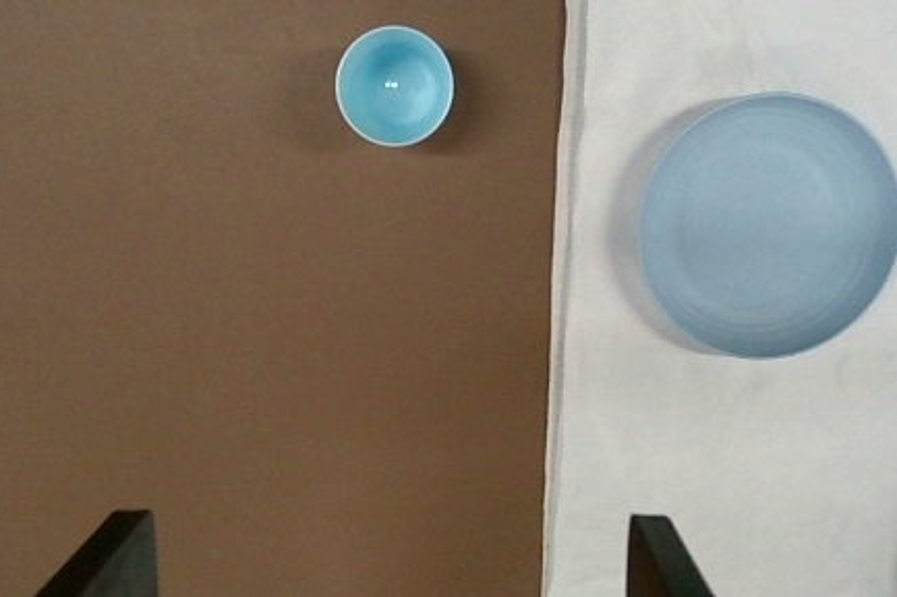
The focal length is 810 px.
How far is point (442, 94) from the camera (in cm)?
58.0
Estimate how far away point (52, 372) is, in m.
0.635
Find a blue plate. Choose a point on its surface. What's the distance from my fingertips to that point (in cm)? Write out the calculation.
Where the fingertips would meet: at (391, 561), depth ≈ 16.4 cm
Blue plate: at (769, 218), depth ≈ 60.6 cm
Forward = object depth - fingertip depth = 60.6 - 16.4 = 44.2 cm
Right of the fingertips ≈ 25.9 cm
Down from the fingertips ≈ -9.2 cm
Straight-line distance = √(forward² + right² + down²) = √(44.2² + 25.9² + (-9.2)²) = 52.0 cm
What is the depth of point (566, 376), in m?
0.634
